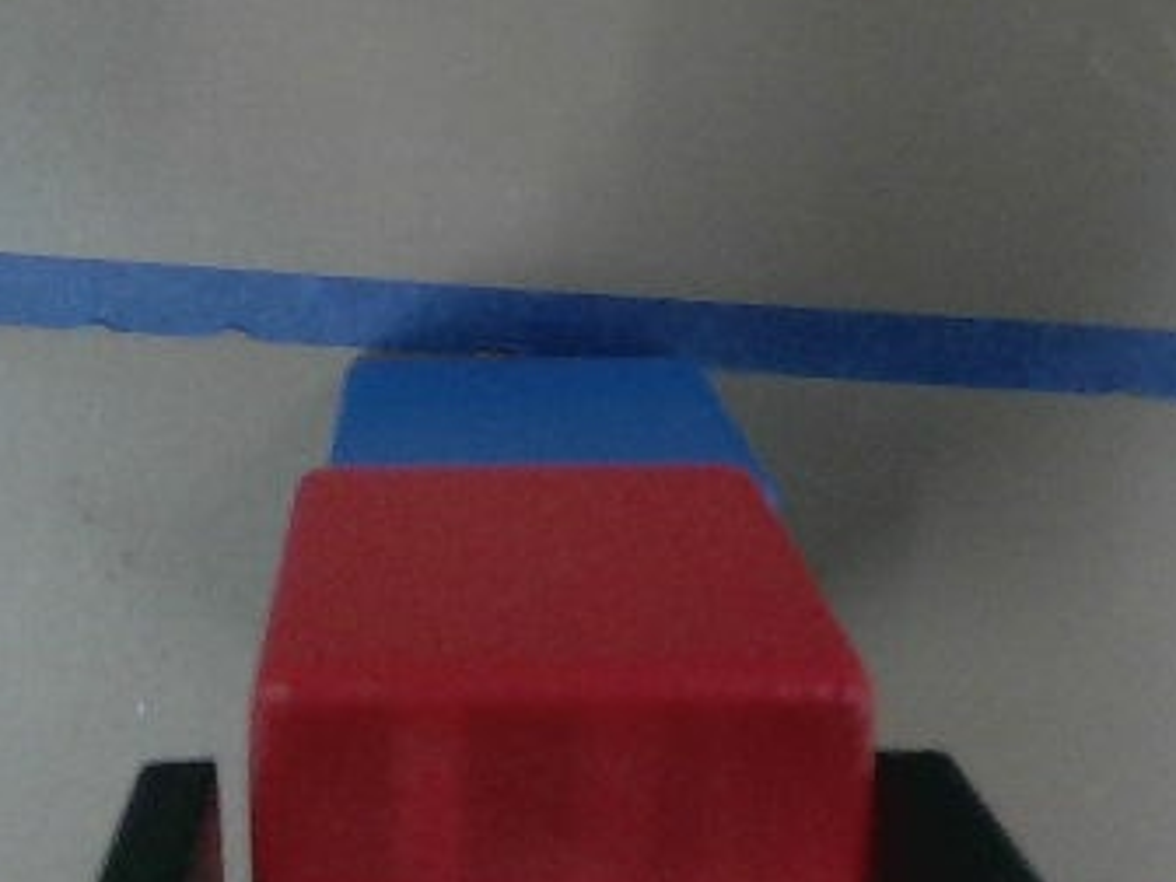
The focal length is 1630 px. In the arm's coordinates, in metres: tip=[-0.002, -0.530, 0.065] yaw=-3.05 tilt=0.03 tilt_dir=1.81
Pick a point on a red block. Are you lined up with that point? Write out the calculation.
Red block: at (554, 813)
Where the gripper would land: (539, 834)
Offset right in the picture: about 0.000 m
Offset up in the picture: about 0.017 m
Picture right, in the arm's axes = (cos(yaw), sin(yaw)) = (cos(-3.05), sin(-3.05)) = (-0.996, -0.091)
Picture up, in the arm's axes = (-sin(yaw), cos(yaw)) = (0.091, -0.996)
Move = offset right * picture right + offset up * picture up = 0.000 * (-0.996, -0.091) + 0.017 * (0.091, -0.996) = (0.002, -0.017) m
Target = tip + move = (-0.002, -0.530) + (0.002, -0.017) = (0.000, -0.547) m
Length of the move = sqrt(0.002^2 + (-0.017)^2) = 0.017 m
Lined up (within 0.02 m)? 0.017 < 0.02, so yes
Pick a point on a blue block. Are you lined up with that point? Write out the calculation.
Blue block: at (537, 411)
Where the gripper would land: (539, 834)
Offset right in the picture: about 0.003 m
Offset up in the picture: about 0.033 m
Picture right, in the arm's axes = (cos(yaw), sin(yaw)) = (cos(-3.05), sin(-3.05)) = (-0.996, -0.091)
Picture up, in the arm's axes = (-sin(yaw), cos(yaw)) = (0.091, -0.996)
Move = offset right * picture right + offset up * picture up = 0.003 * (-0.996, -0.091) + 0.033 * (0.091, -0.996) = (0.000, -0.033) m
Target = tip + move = (-0.002, -0.530) + (0.000, -0.033) = (-0.002, -0.563) m
Length of the move = sqrt(0.000^2 + (-0.033)^2) = 0.033 m
Lined up (within 0.02 m)? 0.033 >= 0.02, so no
